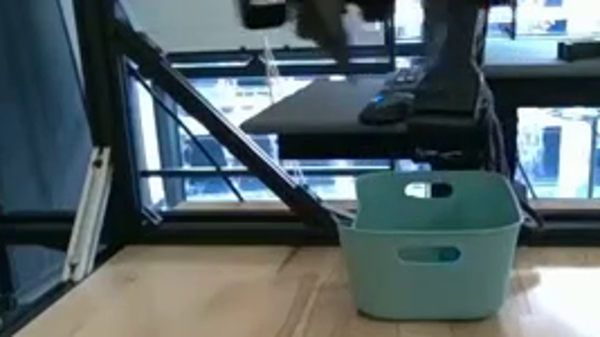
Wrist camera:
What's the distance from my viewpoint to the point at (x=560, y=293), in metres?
0.615 m.
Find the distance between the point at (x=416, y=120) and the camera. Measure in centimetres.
72.6 cm.
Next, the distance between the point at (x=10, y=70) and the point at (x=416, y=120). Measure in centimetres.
239.4 cm.
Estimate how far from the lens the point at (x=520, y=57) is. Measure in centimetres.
118.0 cm.
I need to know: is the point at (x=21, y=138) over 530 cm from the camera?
No.
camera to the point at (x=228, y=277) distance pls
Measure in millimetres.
699 mm.
